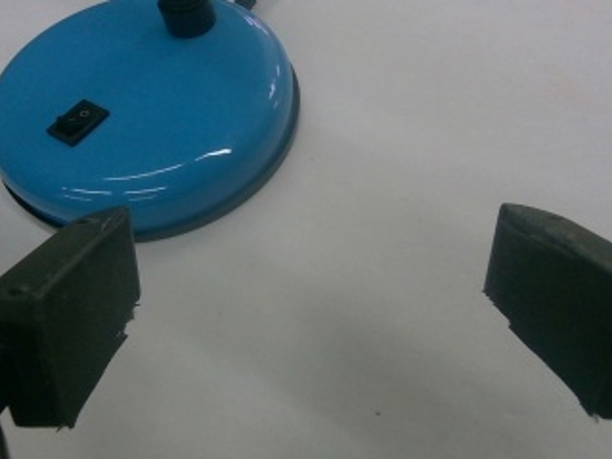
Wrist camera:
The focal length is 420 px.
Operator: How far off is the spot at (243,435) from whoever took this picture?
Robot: Approximately 0.131 m
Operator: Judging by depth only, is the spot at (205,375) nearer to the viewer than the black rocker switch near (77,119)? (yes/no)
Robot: Yes
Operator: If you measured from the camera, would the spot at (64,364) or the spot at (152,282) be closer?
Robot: The spot at (64,364)
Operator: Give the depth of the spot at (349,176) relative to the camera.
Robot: Approximately 0.181 m
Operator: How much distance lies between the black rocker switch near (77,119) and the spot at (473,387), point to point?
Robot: Approximately 0.179 m
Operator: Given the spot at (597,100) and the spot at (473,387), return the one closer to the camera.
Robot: The spot at (473,387)
